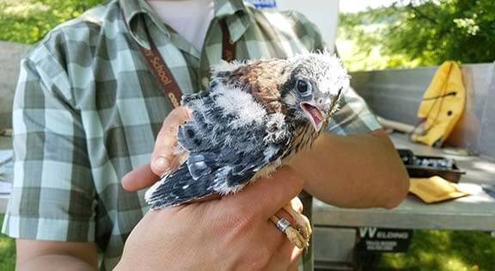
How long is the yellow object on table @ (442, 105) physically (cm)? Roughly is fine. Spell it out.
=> Twenty centimetres.
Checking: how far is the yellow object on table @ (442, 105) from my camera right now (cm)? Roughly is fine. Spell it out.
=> One hundred fifty-eight centimetres.
